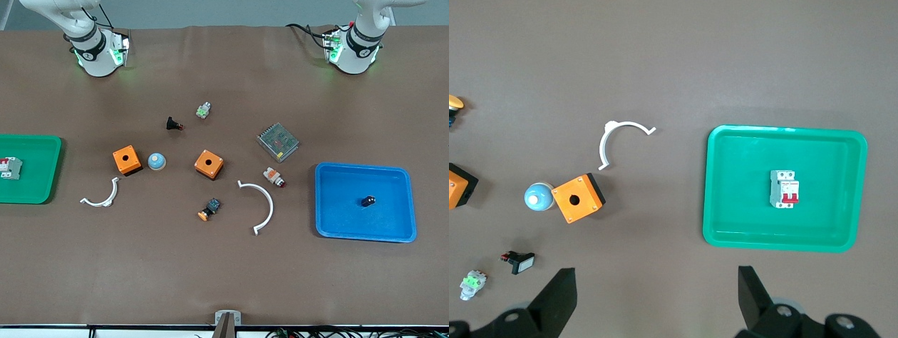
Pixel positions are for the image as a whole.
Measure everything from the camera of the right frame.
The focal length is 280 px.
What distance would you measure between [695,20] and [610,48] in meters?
0.19

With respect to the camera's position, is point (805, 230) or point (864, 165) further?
point (805, 230)

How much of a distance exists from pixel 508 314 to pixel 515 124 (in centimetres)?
60.2

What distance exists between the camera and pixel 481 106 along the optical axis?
1.992ft

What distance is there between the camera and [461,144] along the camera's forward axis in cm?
61.9

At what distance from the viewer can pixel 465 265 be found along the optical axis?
2.148 ft

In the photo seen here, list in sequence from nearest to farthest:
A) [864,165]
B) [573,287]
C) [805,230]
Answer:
1. [573,287]
2. [864,165]
3. [805,230]

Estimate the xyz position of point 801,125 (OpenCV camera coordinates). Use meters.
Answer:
(0.274, -0.092, 0.588)

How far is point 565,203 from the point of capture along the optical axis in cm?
56.2

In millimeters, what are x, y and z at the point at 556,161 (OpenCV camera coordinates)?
(-262, -16, 616)

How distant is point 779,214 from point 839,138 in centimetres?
20.2

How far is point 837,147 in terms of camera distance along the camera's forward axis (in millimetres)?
589

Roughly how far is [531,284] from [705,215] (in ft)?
1.47

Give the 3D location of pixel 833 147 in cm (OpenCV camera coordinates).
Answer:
(34.6, -4.5, 59.0)

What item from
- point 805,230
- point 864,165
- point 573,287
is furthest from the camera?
point 805,230

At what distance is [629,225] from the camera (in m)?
0.63

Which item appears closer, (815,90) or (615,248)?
(815,90)

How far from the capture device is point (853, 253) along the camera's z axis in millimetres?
616

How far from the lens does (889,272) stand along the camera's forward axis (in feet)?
2.03

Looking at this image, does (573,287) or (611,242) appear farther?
(611,242)

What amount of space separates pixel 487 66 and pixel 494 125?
124 mm

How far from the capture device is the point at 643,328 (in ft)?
2.16

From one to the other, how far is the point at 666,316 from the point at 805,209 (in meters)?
0.41
